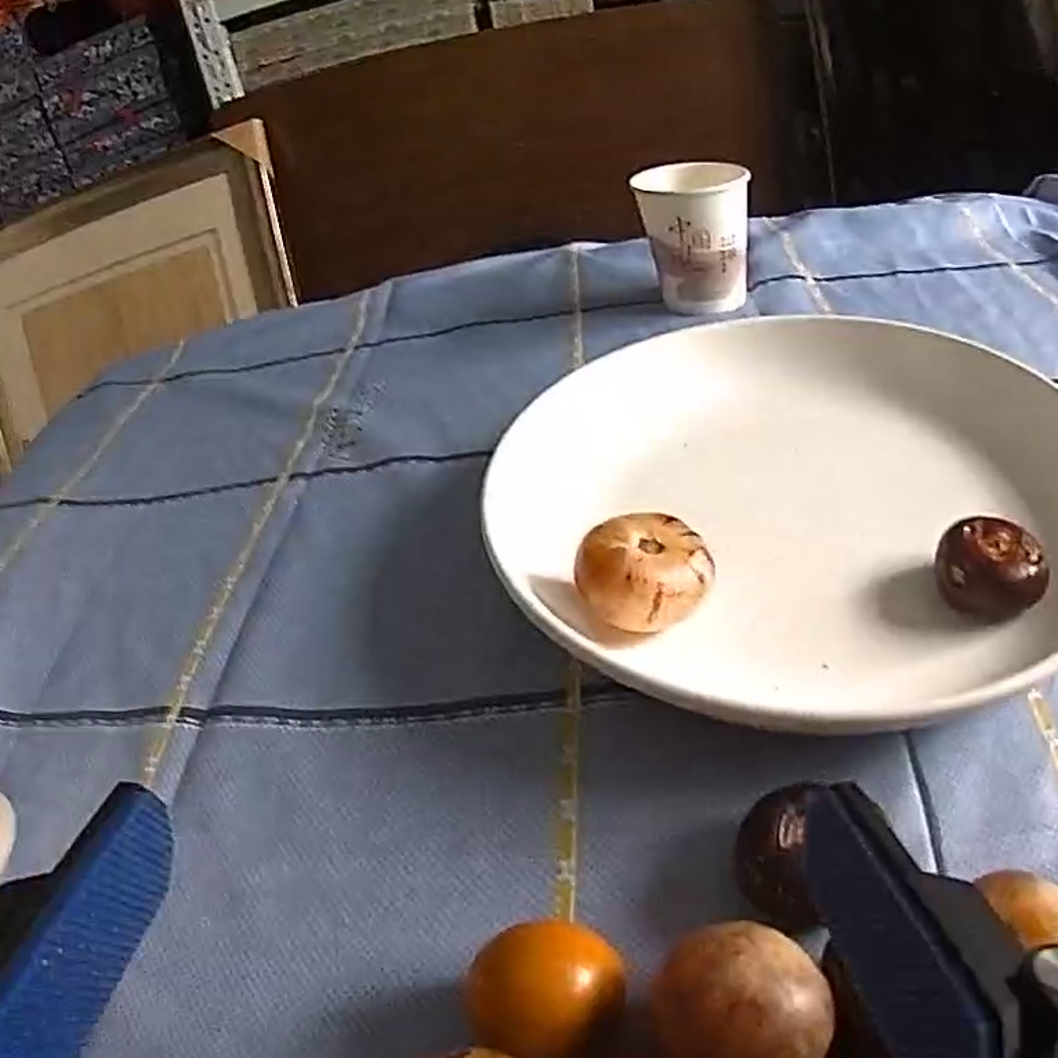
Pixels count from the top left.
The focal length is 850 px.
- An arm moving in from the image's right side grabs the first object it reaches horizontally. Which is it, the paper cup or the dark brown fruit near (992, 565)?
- The dark brown fruit
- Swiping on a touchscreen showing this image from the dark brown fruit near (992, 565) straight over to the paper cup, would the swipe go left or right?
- Left
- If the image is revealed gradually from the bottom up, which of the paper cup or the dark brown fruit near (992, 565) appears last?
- The paper cup
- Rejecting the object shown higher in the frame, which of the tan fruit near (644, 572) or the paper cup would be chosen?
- The tan fruit
